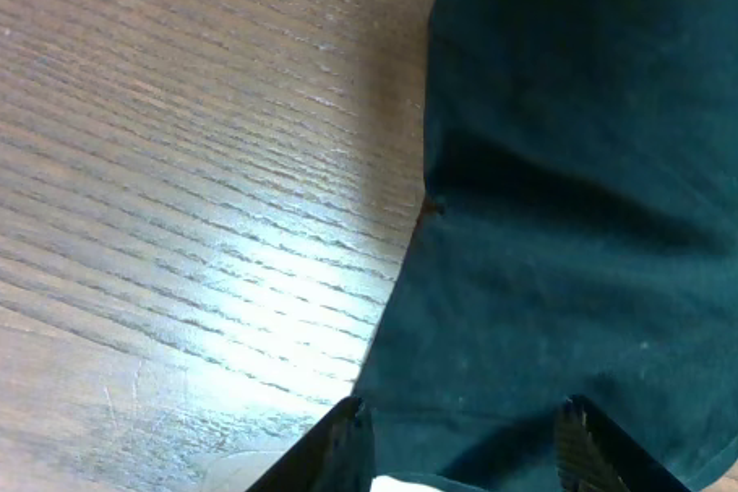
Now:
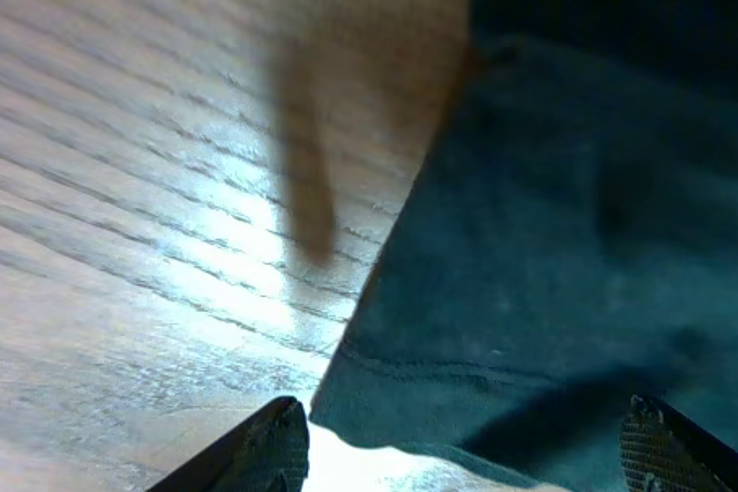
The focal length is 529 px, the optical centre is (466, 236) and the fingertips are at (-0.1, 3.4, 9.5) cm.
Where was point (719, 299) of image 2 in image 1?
[620, 351]
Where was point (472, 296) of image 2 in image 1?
[441, 358]
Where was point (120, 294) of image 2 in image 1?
[198, 368]
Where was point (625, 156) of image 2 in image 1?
[537, 258]
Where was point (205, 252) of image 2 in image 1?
[253, 336]
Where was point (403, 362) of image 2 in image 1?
[393, 410]
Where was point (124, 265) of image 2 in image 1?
[201, 348]
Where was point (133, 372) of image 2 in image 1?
[203, 426]
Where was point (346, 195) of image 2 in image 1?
[349, 292]
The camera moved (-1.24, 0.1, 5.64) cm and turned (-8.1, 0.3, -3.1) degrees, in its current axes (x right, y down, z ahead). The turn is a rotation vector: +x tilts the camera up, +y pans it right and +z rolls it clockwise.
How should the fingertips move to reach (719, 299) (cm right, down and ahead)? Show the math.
In image 1: (620, 351)
Lens distortion: small
Without the rotation = (620, 351) rotated by (8.1, -0.3, 3.1) degrees = (609, 282)
Disparity in x = 609 - 719 = -110 px
Pixels from centre = 609 - 466 = 143 px
Depth = (focal length · move right - pixels from centre · move ahead) / disparity = (529 · (-1.24) - 143 · 5.64) / (-110) = (-655.96 - 806.52) / (-110) = -1462.48 / (-110) = 13.3 cm
Right of the camera = (x - centre x) · depth / focal length = (719 - 466) · 13.3 / 529 = 6.4 cm
Down from the camera = (y - centre y) · depth / focal length = (299 - 236) · 13.3 / 529 = 1.6 cm
Offset = (right, down, depth) - fingertips = (6.4, 1.6, 13.3) - (-0.1, 3.4, 9.5) = (6.5, -1.8, 3.8) cm
Is that point where the fingertips would close? no
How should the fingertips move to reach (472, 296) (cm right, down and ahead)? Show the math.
In image 1: (441, 358)
Lens distortion: small
Without the rotation = (441, 358) rotated by (8.1, -0.3, 3.1) degrees = (434, 280)
Disparity in x = 434 - 472 = -38 px
Pixels from centre = 434 - 466 = -32 px
Depth = (focal length · move right - pixels from centre · move ahead) / disparity = (529 · (-1.24) - (-32) · 5.64) / (-38) = (-655.96 - (-180.48)) / (-38) = -475.48 / (-38) = 12.5 cm
Right of the camera = (x - centre x) · depth / focal length = (472 - 466) · 12.5 / 529 = 0.1 cm
Down from the camera = (y - centre y) · depth / focal length = (296 - 236) · 12.5 / 529 = 1.4 cm
Offset = (right, down, depth) - fingertips = (0.1, 1.4, 12.5) - (-0.1, 3.4, 9.5) = (0.2, -2.0, 3.0) cm
Is that point where the fingertips would close? no
